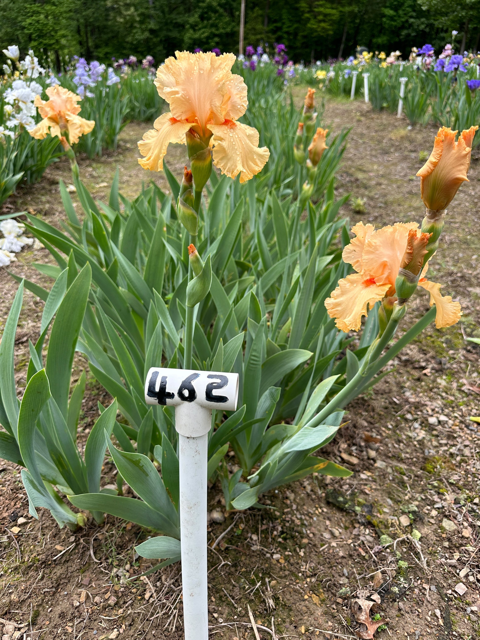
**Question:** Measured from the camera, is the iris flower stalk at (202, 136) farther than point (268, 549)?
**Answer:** no

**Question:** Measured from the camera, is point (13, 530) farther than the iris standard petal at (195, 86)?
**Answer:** yes

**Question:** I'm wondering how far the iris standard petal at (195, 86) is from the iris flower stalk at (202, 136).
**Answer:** 5.1 centimeters

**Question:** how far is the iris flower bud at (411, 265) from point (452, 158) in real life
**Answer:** 12.0 centimeters

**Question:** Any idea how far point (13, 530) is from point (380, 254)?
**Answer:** 68.6 centimeters

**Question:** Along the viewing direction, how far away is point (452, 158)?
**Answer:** 54.4 centimeters

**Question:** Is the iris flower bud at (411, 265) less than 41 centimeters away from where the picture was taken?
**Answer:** no

